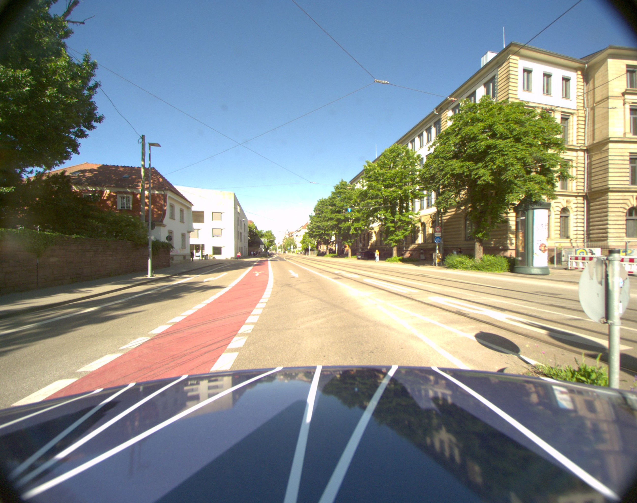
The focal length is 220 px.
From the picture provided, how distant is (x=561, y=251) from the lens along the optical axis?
18798mm

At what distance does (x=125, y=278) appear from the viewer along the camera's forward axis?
14.2 meters

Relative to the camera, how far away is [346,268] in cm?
2037

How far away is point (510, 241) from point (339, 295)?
20340mm

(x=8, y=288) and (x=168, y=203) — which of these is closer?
(x=8, y=288)

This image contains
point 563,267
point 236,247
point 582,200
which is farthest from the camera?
point 236,247

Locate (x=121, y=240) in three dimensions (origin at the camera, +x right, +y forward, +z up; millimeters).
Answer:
(-14038, 15816, 937)

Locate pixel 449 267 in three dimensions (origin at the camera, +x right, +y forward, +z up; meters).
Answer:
(10.76, 18.53, -1.13)

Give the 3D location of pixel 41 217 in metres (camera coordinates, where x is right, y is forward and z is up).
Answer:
(-14.96, 12.02, 1.95)

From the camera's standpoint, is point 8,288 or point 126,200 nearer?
point 8,288

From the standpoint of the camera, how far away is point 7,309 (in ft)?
23.1

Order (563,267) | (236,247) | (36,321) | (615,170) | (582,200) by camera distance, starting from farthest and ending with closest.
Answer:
(236,247)
(582,200)
(615,170)
(563,267)
(36,321)

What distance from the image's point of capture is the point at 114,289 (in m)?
10.7

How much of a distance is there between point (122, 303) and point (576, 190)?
36.1 metres

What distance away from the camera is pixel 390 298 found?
7.78 metres

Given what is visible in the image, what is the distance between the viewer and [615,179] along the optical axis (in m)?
20.2

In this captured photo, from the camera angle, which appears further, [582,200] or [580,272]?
[582,200]

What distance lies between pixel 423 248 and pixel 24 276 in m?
34.6

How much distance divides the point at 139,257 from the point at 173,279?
506 cm

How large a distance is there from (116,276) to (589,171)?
4111 centimetres

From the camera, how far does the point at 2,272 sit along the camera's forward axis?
8357mm

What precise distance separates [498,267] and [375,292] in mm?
11773

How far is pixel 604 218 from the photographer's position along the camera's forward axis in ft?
67.0
